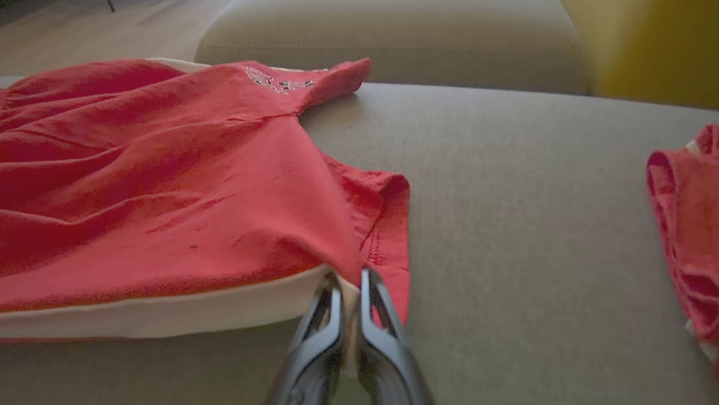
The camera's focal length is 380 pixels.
Q1. How far off is the leg hem at (383, 234) from the yellow backrest at (700, 18) (centimeters)? No need to be exact.
A1. 45 cm

Q2. What is the depth value of the yellow backrest at (700, 18) (centimeters)? No need to be exact.
A2. 40 cm

Q3. camera to the leg hem at (383, 234) distance pls
Use centimeters. No need to be exact.
A3. 18 cm

Q4. I'm trying to figure out if point (532, 62) or point (135, 258) is closer to the camera. Which?
A4. point (135, 258)

Q5. I'd like the distance from the camera to point (46, 123). Use centimeters. No need to be exact.
A5. 21 cm

